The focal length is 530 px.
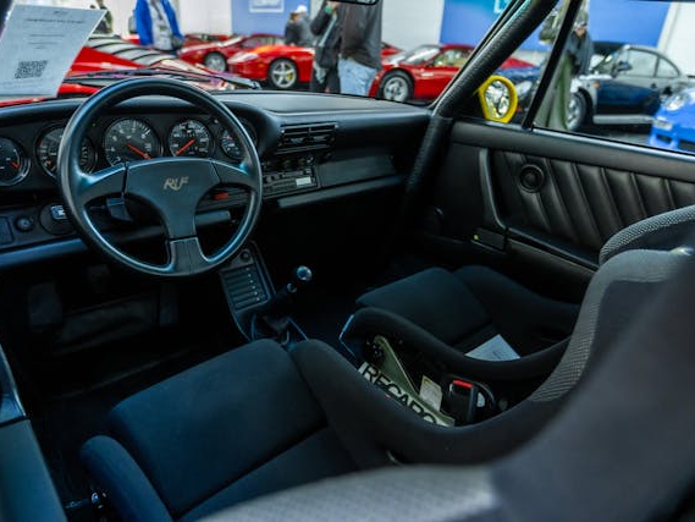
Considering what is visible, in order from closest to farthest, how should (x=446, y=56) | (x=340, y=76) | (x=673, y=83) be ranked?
(x=340, y=76)
(x=673, y=83)
(x=446, y=56)

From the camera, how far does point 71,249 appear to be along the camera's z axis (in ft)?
5.37

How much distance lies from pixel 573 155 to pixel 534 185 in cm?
20

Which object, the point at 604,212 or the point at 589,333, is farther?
the point at 604,212

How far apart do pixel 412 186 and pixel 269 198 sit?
2.43 ft

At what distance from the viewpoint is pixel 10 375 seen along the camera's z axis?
0.89 m

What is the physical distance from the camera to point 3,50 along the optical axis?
38.5 inches

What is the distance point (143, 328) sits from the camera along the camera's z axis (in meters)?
2.08

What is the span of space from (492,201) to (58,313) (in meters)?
1.75

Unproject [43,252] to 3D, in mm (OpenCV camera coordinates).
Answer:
(-929, -26, 1588)

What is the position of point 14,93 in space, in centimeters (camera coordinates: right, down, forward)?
(-70, -35, 109)

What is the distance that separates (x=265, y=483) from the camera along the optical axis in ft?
3.51

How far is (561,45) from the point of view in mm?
2054

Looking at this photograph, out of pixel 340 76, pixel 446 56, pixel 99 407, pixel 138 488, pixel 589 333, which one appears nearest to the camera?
pixel 589 333

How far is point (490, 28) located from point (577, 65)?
134 cm

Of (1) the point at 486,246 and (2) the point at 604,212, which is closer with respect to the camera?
(2) the point at 604,212

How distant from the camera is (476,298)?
189 centimetres

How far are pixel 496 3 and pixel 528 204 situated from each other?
7.77 ft

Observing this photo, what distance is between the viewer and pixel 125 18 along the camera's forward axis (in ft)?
30.2

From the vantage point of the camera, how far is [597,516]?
0.32 m

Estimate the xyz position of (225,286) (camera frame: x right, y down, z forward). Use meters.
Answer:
(-0.50, 0.11, 2.16)

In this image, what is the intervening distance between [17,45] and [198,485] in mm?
927

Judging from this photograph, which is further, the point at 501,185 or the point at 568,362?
the point at 501,185
